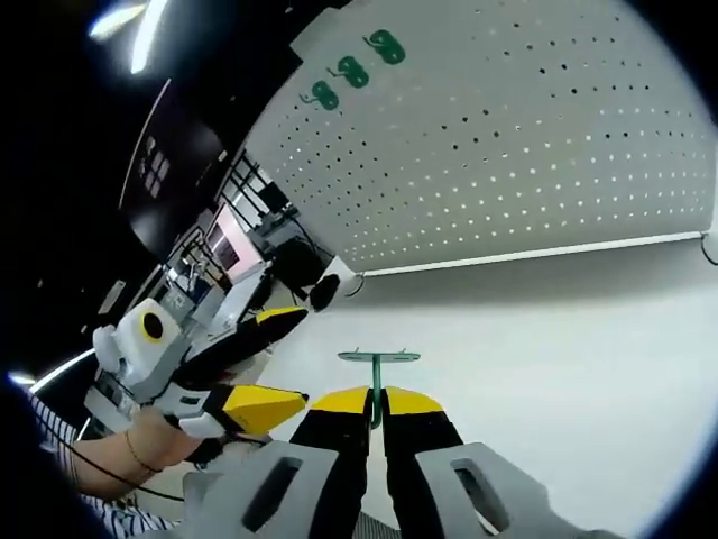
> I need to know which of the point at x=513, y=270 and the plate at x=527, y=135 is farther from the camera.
the point at x=513, y=270
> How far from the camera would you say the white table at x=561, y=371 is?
16.5 centimetres
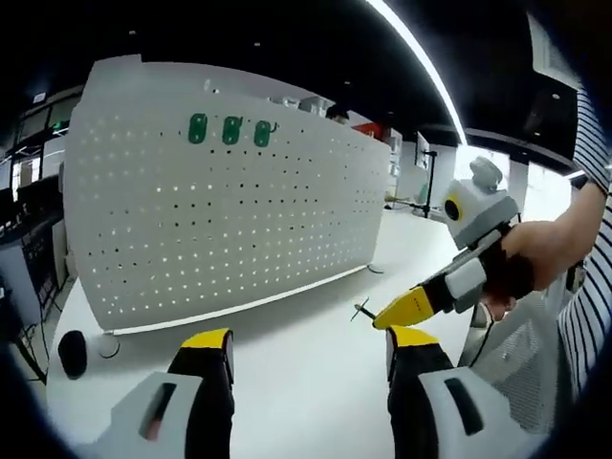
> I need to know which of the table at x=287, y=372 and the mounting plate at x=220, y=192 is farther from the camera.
the mounting plate
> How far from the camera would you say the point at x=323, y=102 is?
257.9 centimetres
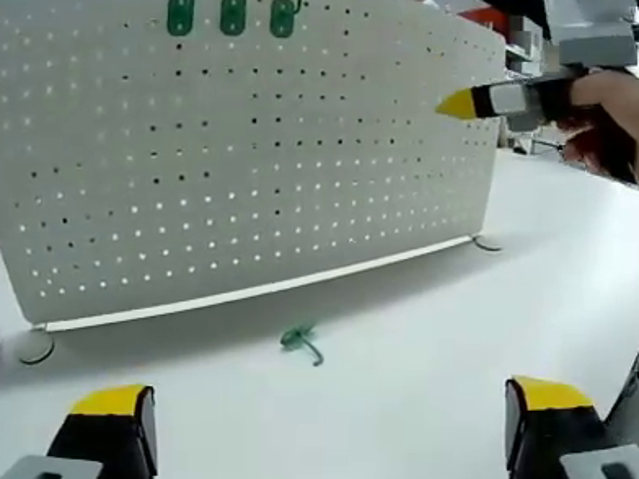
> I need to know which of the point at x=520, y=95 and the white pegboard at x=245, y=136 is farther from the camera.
the white pegboard at x=245, y=136
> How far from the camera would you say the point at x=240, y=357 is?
31.5 centimetres
